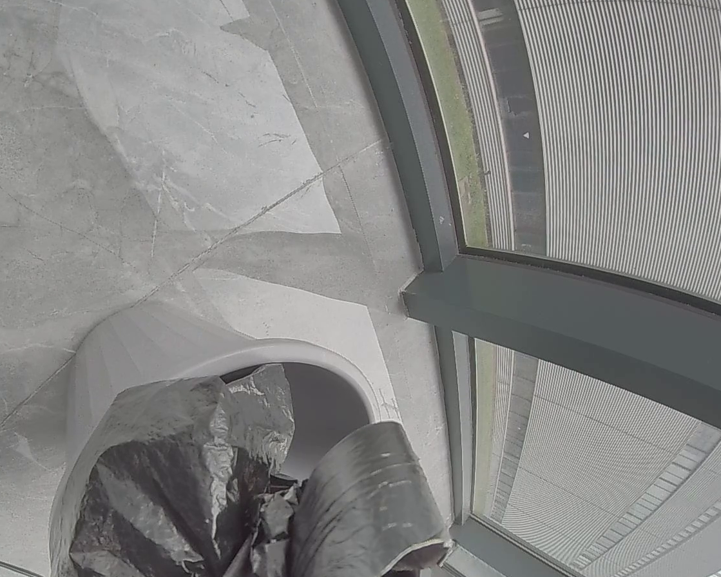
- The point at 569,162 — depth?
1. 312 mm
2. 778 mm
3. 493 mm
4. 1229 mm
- 3.
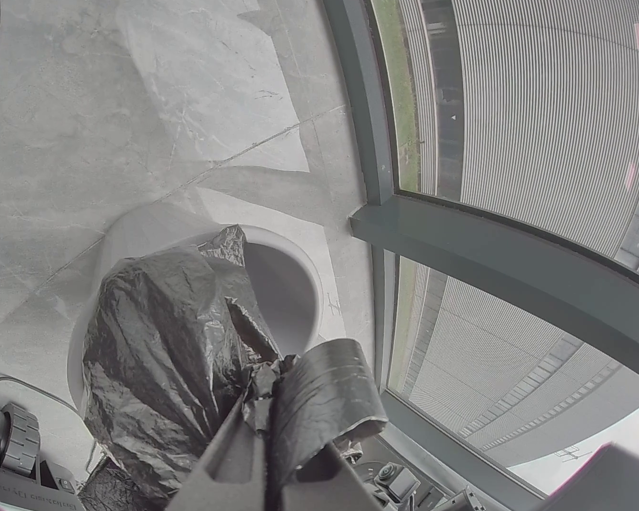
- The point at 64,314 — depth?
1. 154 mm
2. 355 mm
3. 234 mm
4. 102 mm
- 3.
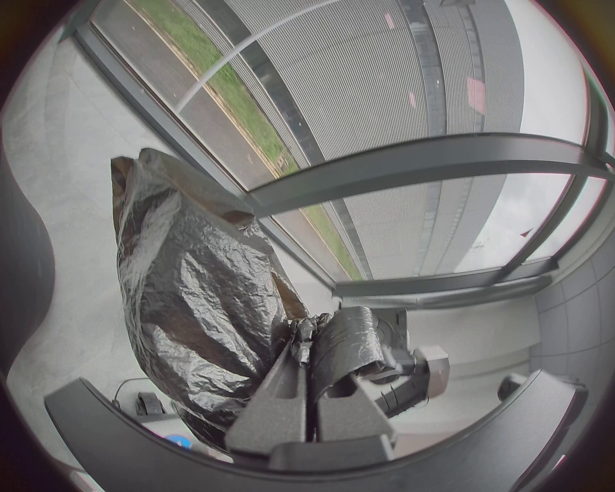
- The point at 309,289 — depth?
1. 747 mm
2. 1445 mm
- 2.
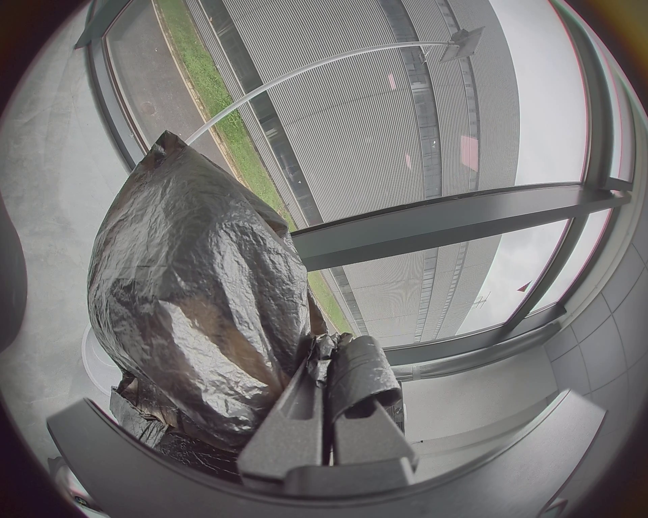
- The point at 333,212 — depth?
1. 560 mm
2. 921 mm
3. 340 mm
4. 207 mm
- 2.
